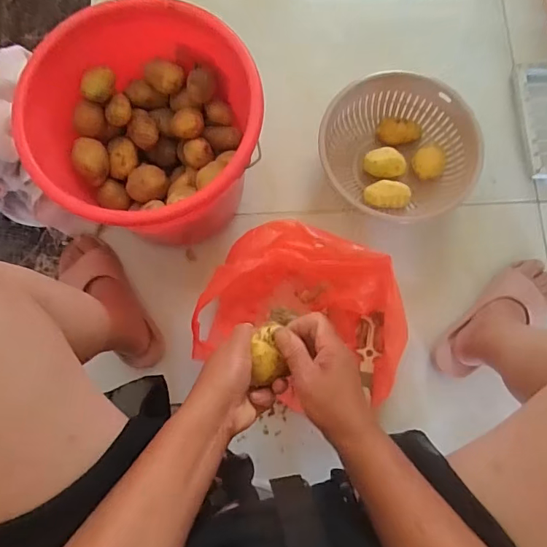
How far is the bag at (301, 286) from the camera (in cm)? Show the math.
Edge pixels: (203, 290), (406, 343)
Actual span: about 32.9 cm
Span in pixels = sqrt((406 - 203)^2 + (343 - 290)^2) = 210 px
Focal length: about 450 px
Distance = focal length * actual span / span in pixels = 450 * 32.9 / 210 = 70.5 cm
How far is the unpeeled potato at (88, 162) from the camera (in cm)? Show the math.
Edge pixels: (91, 138), (91, 186)
Actual span: about 6.8 cm
Span in pixels = 186 - 138 = 48 px
Distance = focal length * actual span / span in pixels = 450 * 6.8 / 48 = 63.8 cm
